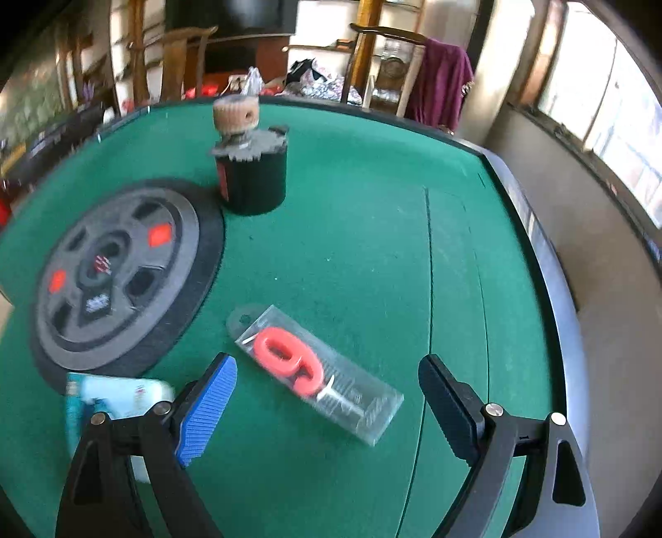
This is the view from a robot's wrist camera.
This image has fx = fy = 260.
closer to camera: pixel x=517, y=301 or pixel x=394, y=90?
pixel x=517, y=301
Give me the range from the camera to pixel x=343, y=384. Report lengths in inches. Digits only.
5
how far away is pixel x=272, y=121 from pixel x=517, y=301
Report lengths in inches. Digits only.
15
Estimate depth: pixel x=499, y=190. Report lengths in inches. Digits only.
12
What's the depth to pixel x=272, y=121? Report lengths in inches. Digits only.
13
Let me check the distance from pixel x=230, y=320 to pixel x=394, y=90. Report lengths in inches. Digits only.
42
